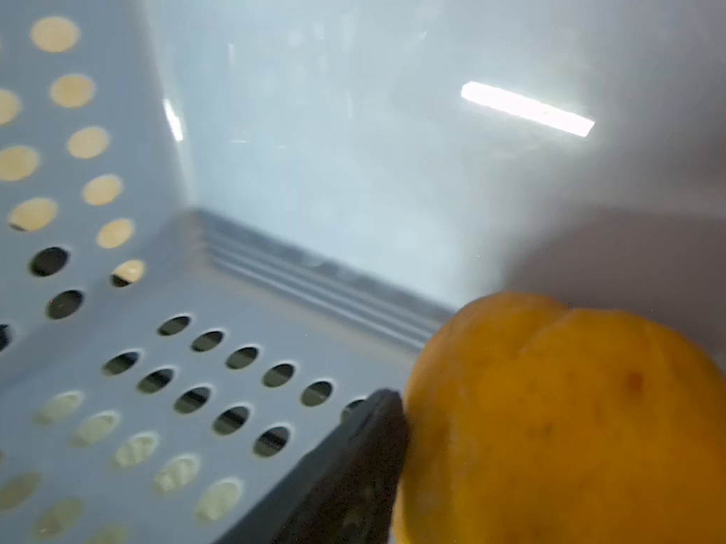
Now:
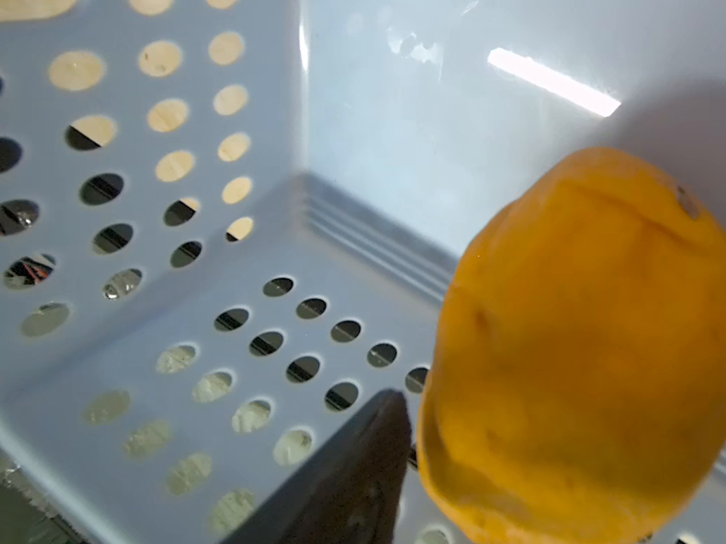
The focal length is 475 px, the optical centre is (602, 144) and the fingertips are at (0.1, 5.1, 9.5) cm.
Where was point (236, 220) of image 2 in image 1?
[121, 264]
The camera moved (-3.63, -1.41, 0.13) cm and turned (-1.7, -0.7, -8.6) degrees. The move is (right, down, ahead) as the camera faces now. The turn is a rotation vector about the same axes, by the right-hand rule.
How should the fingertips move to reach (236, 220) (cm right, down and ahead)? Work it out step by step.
Same point in image 1: (121, 264)
Lens distortion: small
With the camera's turn undone = (121, 264) rotated by (1.7, 0.7, 8.6) degrees = (124, 176)
Shift in x = 124 - 236 = -112 px
Pixels from centre = 124 - 602 = -478 px
Depth = (focal length · move right - pixels from centre · move ahead) / shift = (475 · (-3.63) - (-478) · 0.13) / (-112) = (-1724.25 - (-62.14)) / (-112) = -1662.11 / (-112) = 14.8 cm
Right of the camera ≈ -11.4 cm
Down from the camera ≈ 2.2 cm
Offset = (right, down, depth) - fingertips = (-11.4, 2.2, 14.8) - (0.1, 5.1, 9.5) = (-11.5, -2.9, 5.3) cm
Between the fingers? no
